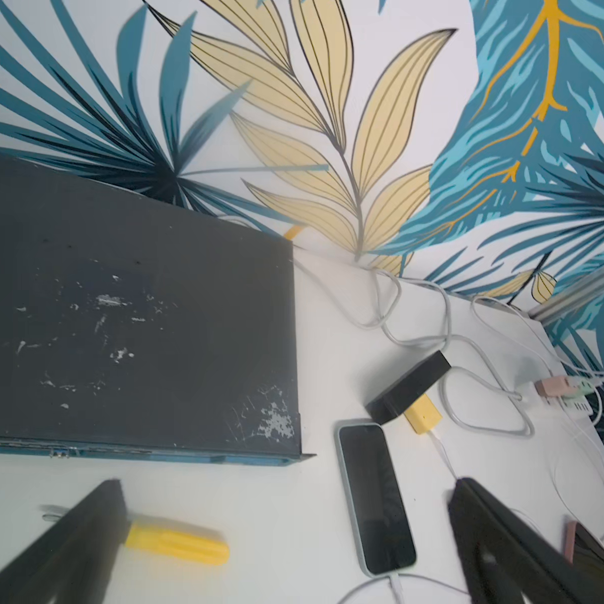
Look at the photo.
the yellow-handled screwdriver at pixel <147, 537> offset from the gripper tips along pointing direction = 11 cm
the small display at pixel <389, 554> lateral position vs fingertips = 12 cm to the right
the yellow-handled screwdriver at pixel <147, 537> lateral offset from the gripper axis = 12 cm to the left
gripper advance needed to reach the small display at pixel <389, 554> = 15 cm
